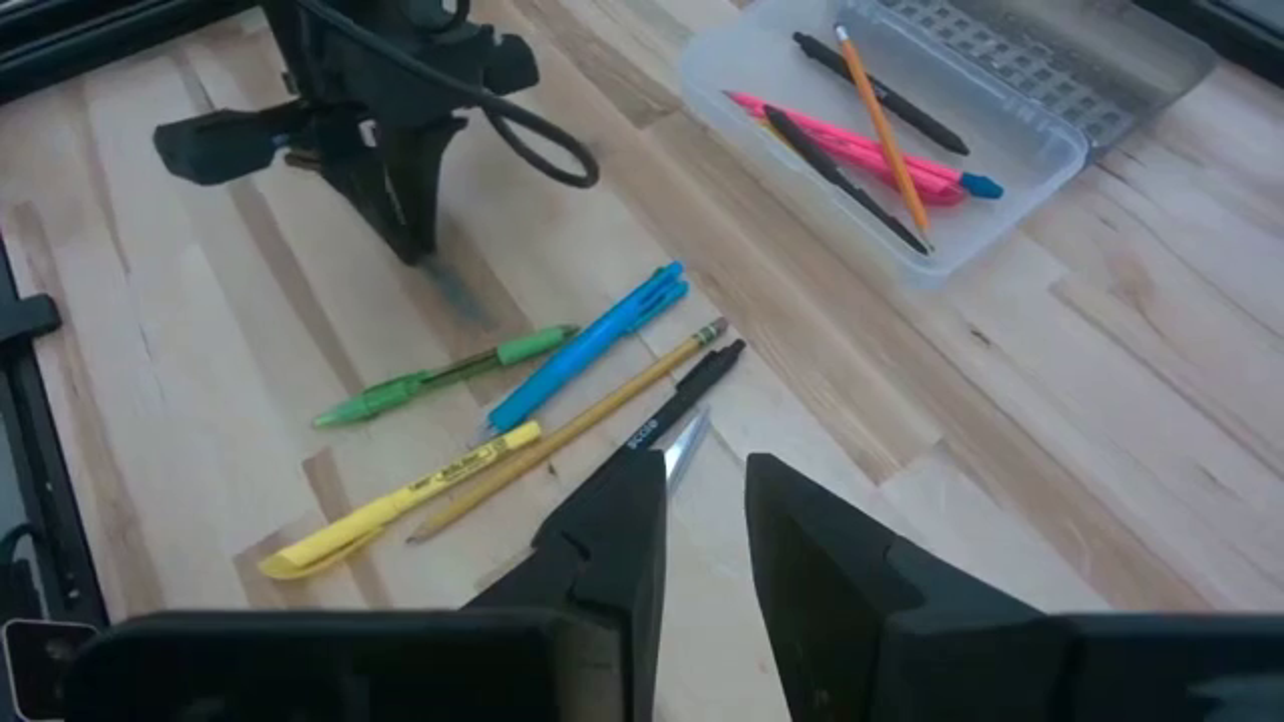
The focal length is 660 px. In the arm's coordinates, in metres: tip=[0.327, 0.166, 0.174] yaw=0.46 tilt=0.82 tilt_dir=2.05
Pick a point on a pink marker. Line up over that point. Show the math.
Pink marker: pixel (827, 133)
Going straight down, the gripper lands at: (677, 607)
Offset right in the image ~ 0.098 m
Offset up in the image ~ 0.275 m
Image right, in the arm's axes = (cos(yaw), sin(yaw)) = (cos(0.46), sin(0.46)) = (0.896, 0.444)
Image up, in the arm's axes = (-sin(yaw), cos(yaw)) = (-0.444, 0.896)
Move = offset right * image right + offset up * image up = 0.098 * (0.896, 0.444) + 0.275 * (-0.444, 0.896) = (-0.034, 0.290) m
Goal = tip + move = (0.327, 0.166) + (-0.034, 0.290) = (0.293, 0.456) m
Length of the move = sqrt((-0.034)**2 + 0.290**2) = 0.292 m
Lined up before moving (within 0.02 m)? 0.292 >= 0.02, so no
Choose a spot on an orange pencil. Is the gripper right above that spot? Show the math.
Orange pencil: pixel (883, 113)
Going straight down, the gripper lands at: (677, 607)
Offset right in the image ~ 0.131 m
Offset up in the image ~ 0.280 m
Image right, in the arm's axes = (cos(yaw), sin(yaw)) = (cos(0.46), sin(0.46)) = (0.896, 0.444)
Image up, in the arm's axes = (-sin(yaw), cos(yaw)) = (-0.444, 0.896)
Move = offset right * image right + offset up * image up = 0.131 * (0.896, 0.444) + 0.280 * (-0.444, 0.896) = (-0.007, 0.309) m
Goal = tip + move = (0.327, 0.166) + (-0.007, 0.309) = (0.320, 0.475) m
Length of the move = sqrt((-0.007)**2 + 0.309**2) = 0.309 m
Lined up (within 0.02 m)? 0.309 >= 0.02, so no
